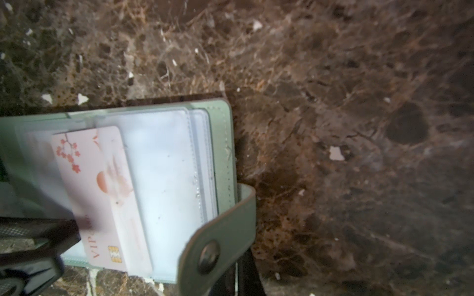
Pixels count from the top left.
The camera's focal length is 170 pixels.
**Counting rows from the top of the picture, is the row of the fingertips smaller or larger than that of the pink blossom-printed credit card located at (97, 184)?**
larger

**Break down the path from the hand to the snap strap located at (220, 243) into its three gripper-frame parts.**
left: 0.2 in, up: 1.2 in, back: 0.8 in

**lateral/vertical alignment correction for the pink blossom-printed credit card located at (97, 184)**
left: 3.2 in, up: 1.0 in

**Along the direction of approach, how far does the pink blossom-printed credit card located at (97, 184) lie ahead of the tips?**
0.8 in

